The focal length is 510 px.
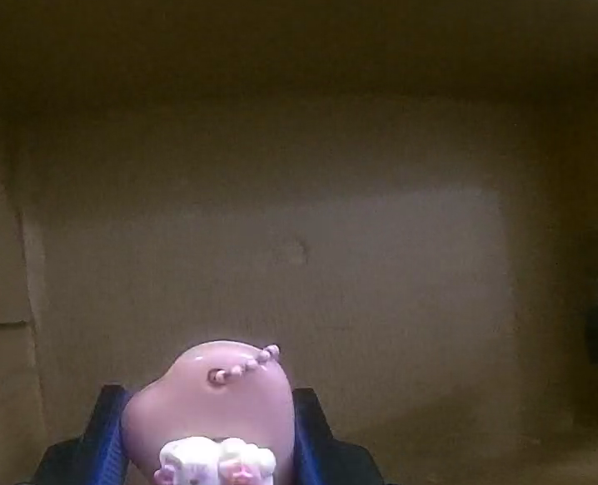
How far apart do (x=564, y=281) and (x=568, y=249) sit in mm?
17

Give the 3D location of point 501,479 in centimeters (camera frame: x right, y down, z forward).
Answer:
(9.3, 10.0, 19.5)

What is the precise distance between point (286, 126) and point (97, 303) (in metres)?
0.10

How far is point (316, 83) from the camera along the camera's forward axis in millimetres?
195

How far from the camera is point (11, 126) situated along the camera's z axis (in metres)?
0.16

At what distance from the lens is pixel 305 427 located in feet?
0.32

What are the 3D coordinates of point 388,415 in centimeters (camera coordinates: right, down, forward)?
(3.8, 6.9, 19.9)

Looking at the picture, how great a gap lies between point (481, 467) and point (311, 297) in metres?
0.11

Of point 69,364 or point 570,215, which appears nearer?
point 69,364

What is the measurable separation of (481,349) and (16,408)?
18.8 cm

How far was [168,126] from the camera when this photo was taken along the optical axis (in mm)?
188

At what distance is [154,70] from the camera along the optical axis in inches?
6.19

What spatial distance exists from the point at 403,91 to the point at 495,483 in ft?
0.57

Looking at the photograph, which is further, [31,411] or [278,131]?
[278,131]

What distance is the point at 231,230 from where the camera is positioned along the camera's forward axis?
0.19m

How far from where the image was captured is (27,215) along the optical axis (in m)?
0.17

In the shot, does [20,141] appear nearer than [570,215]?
Yes

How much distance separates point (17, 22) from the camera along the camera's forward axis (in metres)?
0.11

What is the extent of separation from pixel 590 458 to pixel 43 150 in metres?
0.27

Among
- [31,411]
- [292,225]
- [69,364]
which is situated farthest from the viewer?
[292,225]

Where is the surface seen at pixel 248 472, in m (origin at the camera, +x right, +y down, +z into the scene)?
(-0.008, 0.040, 0.083)

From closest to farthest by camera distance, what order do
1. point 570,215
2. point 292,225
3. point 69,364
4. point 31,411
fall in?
point 31,411
point 69,364
point 292,225
point 570,215

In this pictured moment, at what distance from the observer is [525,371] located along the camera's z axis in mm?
223
